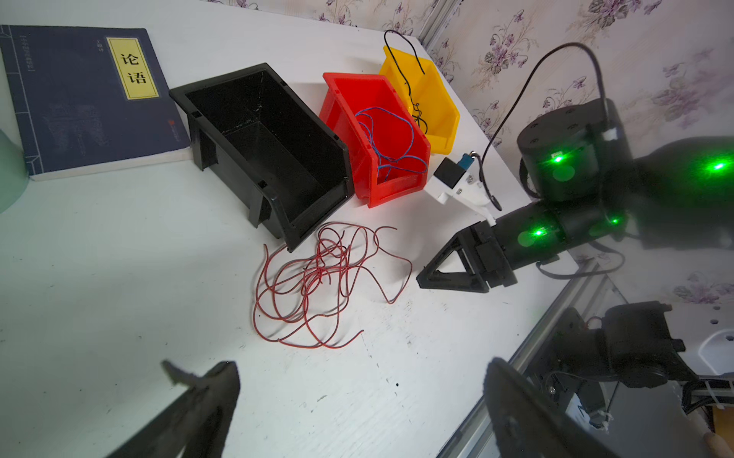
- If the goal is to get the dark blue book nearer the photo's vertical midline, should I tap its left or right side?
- Left.
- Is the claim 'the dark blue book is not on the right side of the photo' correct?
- Yes.
